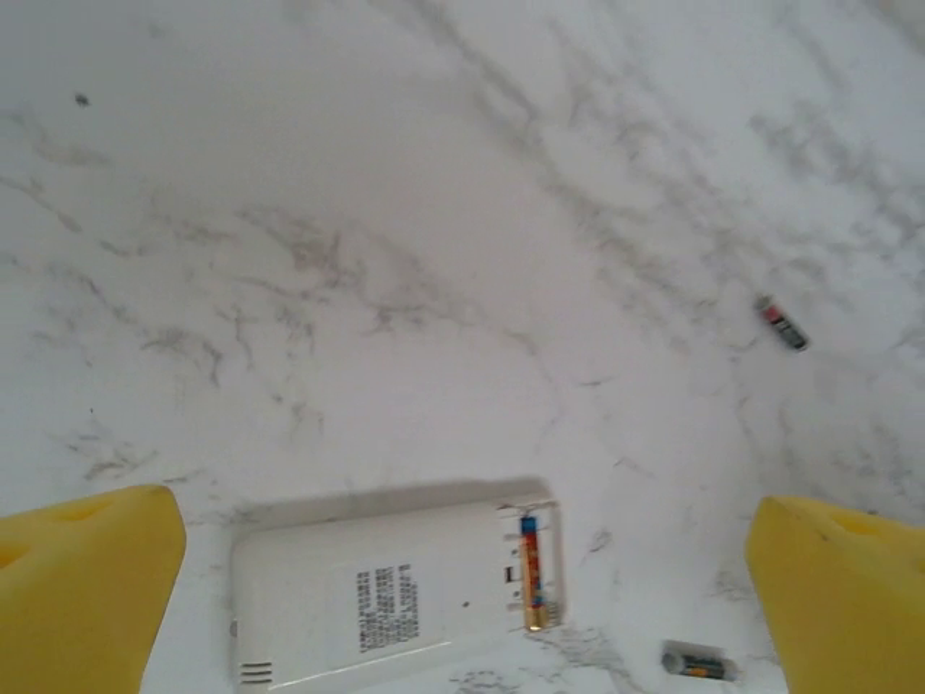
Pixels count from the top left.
1. For a robot that picked up the remote control seen at [390, 586], which way would it carry it to reach the loose battery seen at [697, 664], left or right in the frame?
right
2. Would advancing the gripper 33 millimeters along its pointing direction carry the fingertips beyond the point level with the remote control seen at [390, 586]?
no
3. If the gripper travels 200 millimeters the way it's pointing, do its fingertips stop short of the point level with the loose battery seen at [697, 664]?
no
